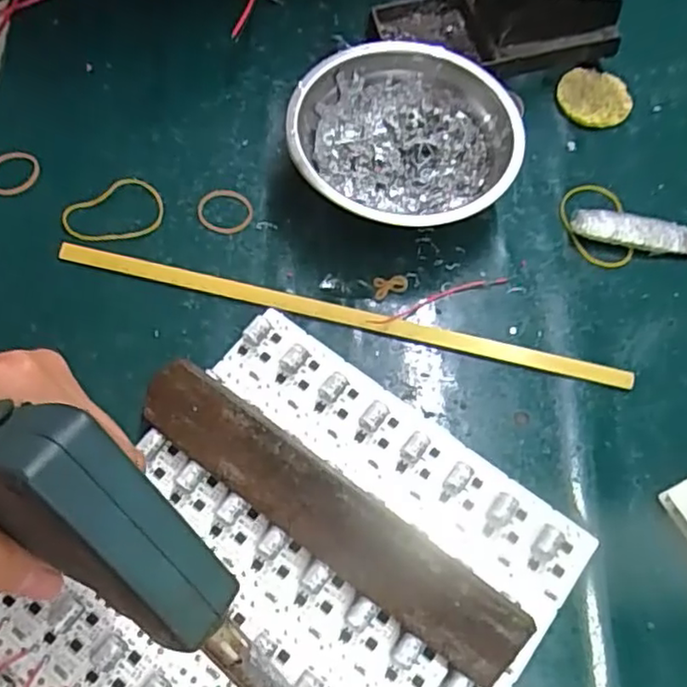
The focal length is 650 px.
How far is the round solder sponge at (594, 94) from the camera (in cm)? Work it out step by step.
Opposite edges: (555, 98), (632, 98)
True size ≈ 4.9 cm
Size in pixels = 632 - 555 = 77 px
Depth = focal length * true size / size in pixels = 650 * 4.9 / 77 = 41.4 cm
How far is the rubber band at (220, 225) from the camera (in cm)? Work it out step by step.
Opposite edges: (196, 212), (253, 212)
True size ≈ 3.3 cm
Size in pixels = 253 - 196 = 57 px
Depth = focal length * true size / size in pixels = 650 * 3.3 / 57 = 37.6 cm
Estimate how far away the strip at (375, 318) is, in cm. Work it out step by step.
Opposite edges: (58, 250), (635, 383)
True size ≈ 32.1 cm
Size in pixels = sqrt((635 - 58)^2 + (383 - 250)^2) = 592 px
Depth = focal length * true size / size in pixels = 650 * 32.1 / 592 = 35.2 cm
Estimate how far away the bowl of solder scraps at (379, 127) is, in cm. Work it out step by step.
Opposite edges: (284, 133), (525, 133)
True size ≈ 13.8 cm
Size in pixels = 525 - 284 = 241 px
Depth = focal length * true size / size in pixels = 650 * 13.8 / 241 = 37.2 cm
